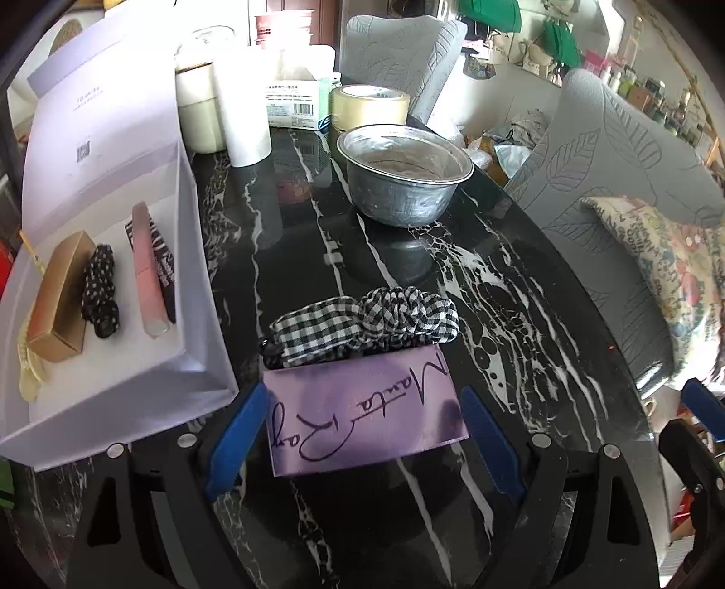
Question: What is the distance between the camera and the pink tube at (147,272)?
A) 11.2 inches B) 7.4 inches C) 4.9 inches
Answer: C

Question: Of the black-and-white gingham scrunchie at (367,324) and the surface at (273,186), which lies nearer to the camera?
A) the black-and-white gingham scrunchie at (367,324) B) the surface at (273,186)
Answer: A

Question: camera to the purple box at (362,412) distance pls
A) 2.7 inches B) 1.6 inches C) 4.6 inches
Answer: C

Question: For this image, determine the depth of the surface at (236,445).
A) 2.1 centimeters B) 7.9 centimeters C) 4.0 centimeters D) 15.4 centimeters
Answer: B

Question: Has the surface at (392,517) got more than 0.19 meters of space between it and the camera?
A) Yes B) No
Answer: B

